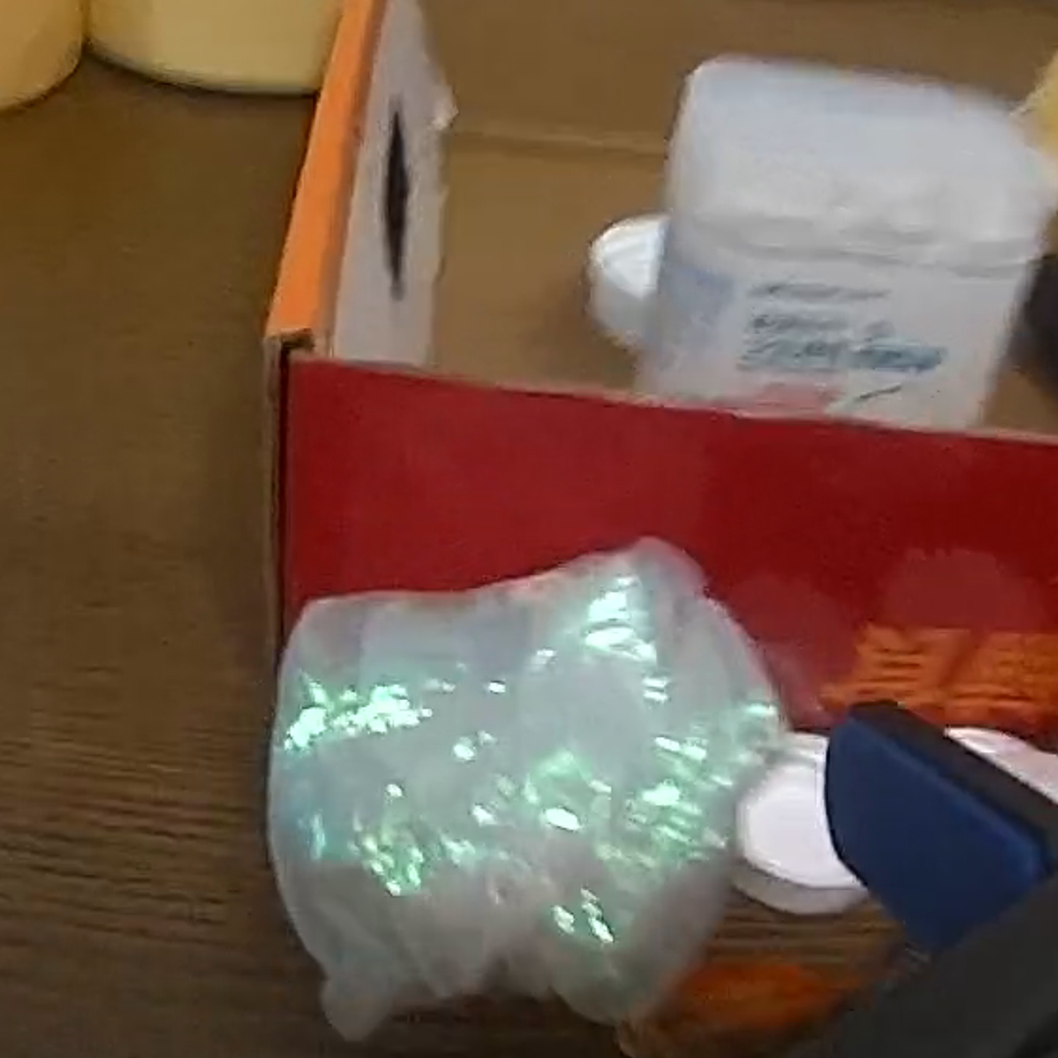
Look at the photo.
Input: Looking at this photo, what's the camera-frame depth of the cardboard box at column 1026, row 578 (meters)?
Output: ~0.193 meters
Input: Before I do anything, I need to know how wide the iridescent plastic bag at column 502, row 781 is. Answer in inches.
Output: ~2.3 inches
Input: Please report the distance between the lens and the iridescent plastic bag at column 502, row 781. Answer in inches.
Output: ~6.0 inches
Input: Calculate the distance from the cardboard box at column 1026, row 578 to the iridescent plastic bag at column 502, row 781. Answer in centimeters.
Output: ~9.3 centimeters
